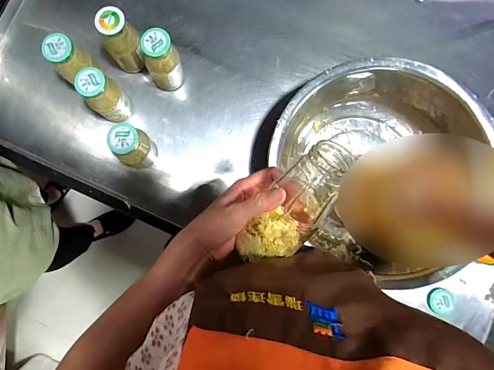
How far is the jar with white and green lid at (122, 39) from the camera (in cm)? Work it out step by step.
Endpoints: (98, 10), (142, 70)
True size ≈ 14.4 cm
Size in pixels = sqrt((142 - 98)^2 + (70 - 10)^2) = 74 px
Focal length ≈ 320 px
Depth = focal length * true size / size in pixels = 320 * 14.4 / 74 = 62.3 cm
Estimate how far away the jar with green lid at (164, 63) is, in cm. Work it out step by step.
Endpoints: (151, 28), (172, 91)
True size ≈ 12.6 cm
Size in pixels = sqrt((172 - 151)^2 + (91 - 28)^2) = 66 px
Depth = focal length * true size / size in pixels = 320 * 12.6 / 66 = 61.1 cm
